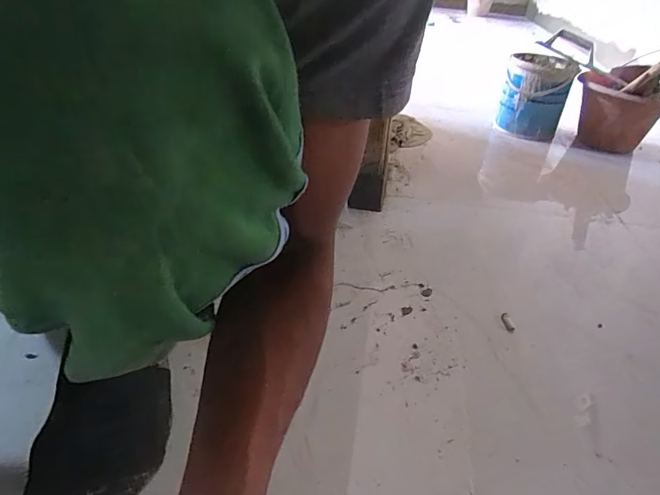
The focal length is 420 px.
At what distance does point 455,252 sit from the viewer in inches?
63.44

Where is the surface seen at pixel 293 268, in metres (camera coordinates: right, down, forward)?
(-0.026, 0.016, 0.321)

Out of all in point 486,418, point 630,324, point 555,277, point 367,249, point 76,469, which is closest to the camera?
point 76,469

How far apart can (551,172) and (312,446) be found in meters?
1.098

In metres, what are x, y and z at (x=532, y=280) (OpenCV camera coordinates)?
(0.629, 0.103, 1.256)

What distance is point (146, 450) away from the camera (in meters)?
0.395

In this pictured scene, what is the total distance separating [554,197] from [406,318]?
880mm

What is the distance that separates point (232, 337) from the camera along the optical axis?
30.9 centimetres

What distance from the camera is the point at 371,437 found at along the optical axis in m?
0.434

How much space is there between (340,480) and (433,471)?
0.091m

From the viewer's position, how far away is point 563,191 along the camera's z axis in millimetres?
1166

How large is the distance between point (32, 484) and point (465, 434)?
391 mm

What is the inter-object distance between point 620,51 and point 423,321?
1.905m

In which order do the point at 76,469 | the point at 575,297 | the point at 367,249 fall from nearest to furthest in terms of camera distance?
1. the point at 76,469
2. the point at 367,249
3. the point at 575,297

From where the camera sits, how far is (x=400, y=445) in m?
0.428

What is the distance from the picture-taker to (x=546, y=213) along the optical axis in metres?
1.224

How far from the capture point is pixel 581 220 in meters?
1.099

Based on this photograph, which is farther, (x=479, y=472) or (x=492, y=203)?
(x=492, y=203)

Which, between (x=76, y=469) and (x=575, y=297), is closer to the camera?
(x=76, y=469)

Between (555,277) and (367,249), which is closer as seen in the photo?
(367,249)

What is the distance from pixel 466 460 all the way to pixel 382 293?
24.9 cm

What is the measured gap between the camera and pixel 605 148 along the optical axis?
1.094 meters

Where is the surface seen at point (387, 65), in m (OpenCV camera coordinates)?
(0.032, -0.100, 0.230)
